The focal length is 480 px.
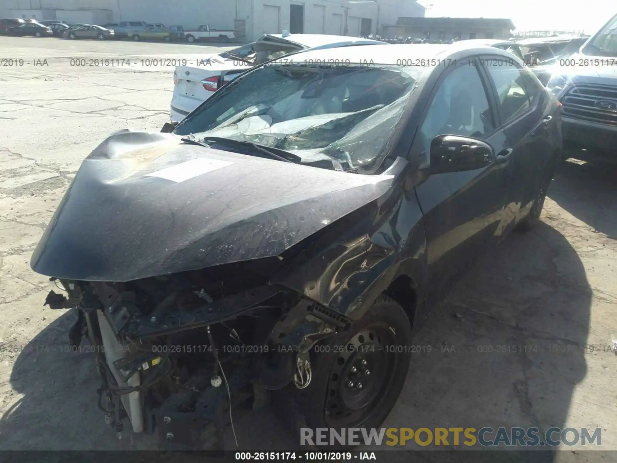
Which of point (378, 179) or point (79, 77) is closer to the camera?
point (378, 179)

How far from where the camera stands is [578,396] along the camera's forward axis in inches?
111

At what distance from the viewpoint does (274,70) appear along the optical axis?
3.62 metres

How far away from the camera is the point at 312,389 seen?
2.06 meters

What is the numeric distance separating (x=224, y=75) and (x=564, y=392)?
6.46 metres

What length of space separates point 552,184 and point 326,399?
548 centimetres

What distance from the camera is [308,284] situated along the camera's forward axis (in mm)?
1872

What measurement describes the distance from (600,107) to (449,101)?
156 inches

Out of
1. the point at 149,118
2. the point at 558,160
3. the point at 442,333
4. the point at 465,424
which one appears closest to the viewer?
the point at 465,424

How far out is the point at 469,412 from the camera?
2689 mm

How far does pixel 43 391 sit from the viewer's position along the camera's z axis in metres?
2.75

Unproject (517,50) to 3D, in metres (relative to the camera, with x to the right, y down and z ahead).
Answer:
(4.87, -4.22, 11.22)

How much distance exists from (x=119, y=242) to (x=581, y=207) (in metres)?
5.37

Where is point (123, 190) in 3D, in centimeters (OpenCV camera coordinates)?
(-87, -19, 225)

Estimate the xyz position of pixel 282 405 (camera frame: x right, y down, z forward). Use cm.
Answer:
(-12, 78, 216)

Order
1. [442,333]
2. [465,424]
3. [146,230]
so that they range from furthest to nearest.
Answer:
[442,333] > [465,424] > [146,230]

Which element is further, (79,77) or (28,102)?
(79,77)

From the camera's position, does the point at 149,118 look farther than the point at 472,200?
Yes

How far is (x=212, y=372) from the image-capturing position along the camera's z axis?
198cm

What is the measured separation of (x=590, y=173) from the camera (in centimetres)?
688

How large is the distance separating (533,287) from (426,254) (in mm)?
1904

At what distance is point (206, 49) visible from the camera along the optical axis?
3153cm

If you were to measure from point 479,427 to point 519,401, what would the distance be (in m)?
0.35
